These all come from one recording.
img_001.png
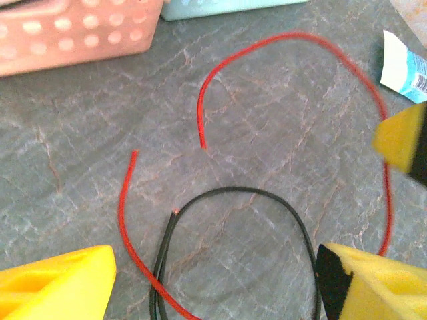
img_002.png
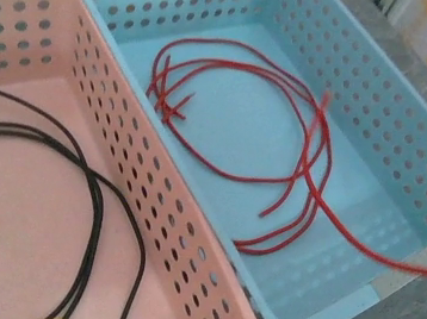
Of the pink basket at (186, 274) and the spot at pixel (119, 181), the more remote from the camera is the spot at pixel (119, 181).
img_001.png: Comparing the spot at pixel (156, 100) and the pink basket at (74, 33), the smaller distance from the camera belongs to the pink basket at (74, 33).
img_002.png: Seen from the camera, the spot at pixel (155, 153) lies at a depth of 27.1 centimeters.
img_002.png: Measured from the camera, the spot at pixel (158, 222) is 28.6 centimeters away.
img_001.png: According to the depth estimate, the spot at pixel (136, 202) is 15.9 centimeters from the camera.
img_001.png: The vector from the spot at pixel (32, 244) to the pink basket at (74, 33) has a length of 11.7 centimeters.
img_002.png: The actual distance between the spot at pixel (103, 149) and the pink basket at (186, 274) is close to 12.0 centimeters.
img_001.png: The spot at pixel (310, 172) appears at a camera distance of 21.5 centimeters.
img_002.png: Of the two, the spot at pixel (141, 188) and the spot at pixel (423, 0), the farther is the spot at pixel (423, 0).
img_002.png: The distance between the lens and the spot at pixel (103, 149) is 33.9 centimeters.
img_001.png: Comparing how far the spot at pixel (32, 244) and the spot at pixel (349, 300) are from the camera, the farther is the spot at pixel (32, 244).
